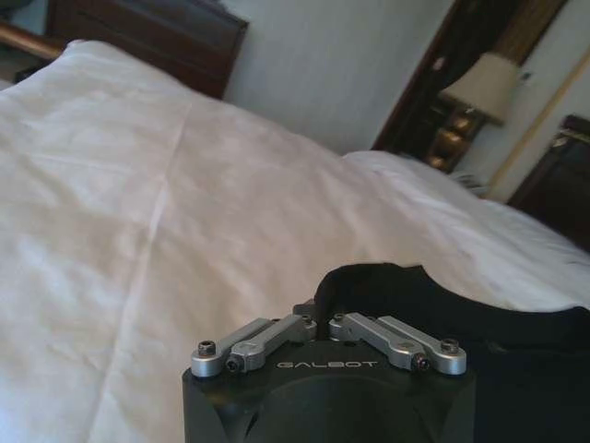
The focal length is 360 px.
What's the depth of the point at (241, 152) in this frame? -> From the lens, the point at (241, 152) is about 84.1 centimeters away.
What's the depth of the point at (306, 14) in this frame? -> From the lens, the point at (306, 14) is about 292.7 centimeters away.
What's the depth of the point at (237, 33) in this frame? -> From the lens, the point at (237, 33) is about 246.8 centimeters away.
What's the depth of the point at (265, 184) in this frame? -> From the lens, the point at (265, 184) is about 75.4 centimeters away.
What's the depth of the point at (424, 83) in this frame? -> From the lens, the point at (424, 83) is about 325.3 centimeters away.
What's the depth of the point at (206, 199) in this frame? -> From the lens, the point at (206, 199) is about 57.4 centimeters away.
